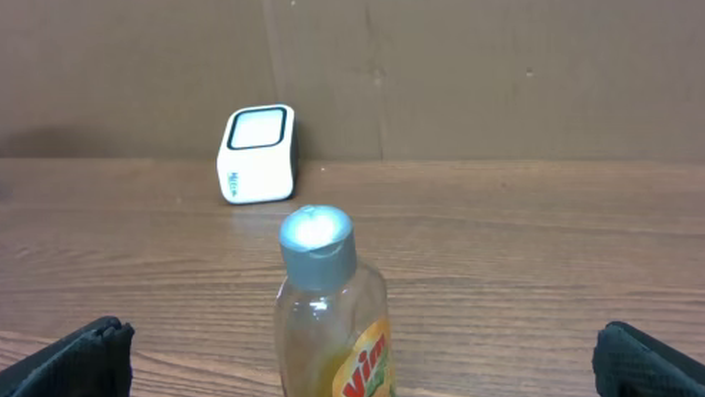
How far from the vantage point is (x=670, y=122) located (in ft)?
1.719

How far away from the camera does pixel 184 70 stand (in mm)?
689

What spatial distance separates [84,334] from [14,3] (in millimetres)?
870

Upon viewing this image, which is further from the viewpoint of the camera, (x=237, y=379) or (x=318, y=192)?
(x=318, y=192)

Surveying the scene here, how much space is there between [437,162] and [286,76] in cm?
24.1

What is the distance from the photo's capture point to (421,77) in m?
0.587

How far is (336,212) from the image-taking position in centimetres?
19.5

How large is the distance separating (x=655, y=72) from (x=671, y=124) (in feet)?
0.227

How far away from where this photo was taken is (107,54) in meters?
0.719

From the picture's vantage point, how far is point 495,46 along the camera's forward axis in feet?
1.780

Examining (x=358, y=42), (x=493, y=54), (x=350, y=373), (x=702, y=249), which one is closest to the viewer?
(x=350, y=373)

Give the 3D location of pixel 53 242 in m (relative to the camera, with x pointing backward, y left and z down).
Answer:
(-0.557, 0.349, 0.050)

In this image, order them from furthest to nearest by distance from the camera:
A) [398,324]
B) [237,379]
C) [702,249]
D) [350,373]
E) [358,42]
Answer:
[358,42] → [702,249] → [398,324] → [237,379] → [350,373]

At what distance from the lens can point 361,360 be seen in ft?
0.668

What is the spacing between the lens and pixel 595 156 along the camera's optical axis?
0.568 m

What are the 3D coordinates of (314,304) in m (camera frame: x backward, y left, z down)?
(-0.195, 0.015, 0.044)

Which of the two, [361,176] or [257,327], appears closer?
[257,327]

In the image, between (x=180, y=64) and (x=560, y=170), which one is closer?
(x=560, y=170)

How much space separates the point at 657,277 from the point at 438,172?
0.282 meters

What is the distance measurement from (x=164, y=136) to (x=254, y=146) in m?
0.267

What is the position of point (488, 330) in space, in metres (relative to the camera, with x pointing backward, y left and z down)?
(-0.347, -0.102, 0.098)

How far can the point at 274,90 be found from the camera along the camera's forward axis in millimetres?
659

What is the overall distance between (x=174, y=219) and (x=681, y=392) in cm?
56.7
